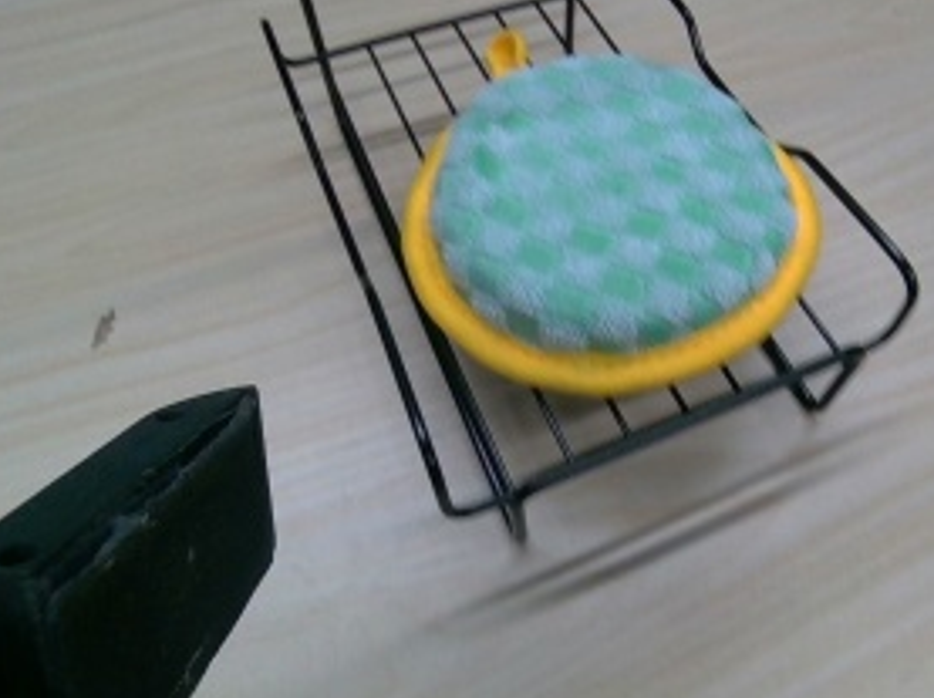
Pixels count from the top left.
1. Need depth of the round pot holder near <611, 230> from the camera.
About 19.8 cm.
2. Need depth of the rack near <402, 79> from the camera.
About 32.0 cm.
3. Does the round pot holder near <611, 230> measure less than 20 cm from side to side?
Yes.
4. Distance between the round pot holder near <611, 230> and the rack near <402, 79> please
About 17.3 cm.
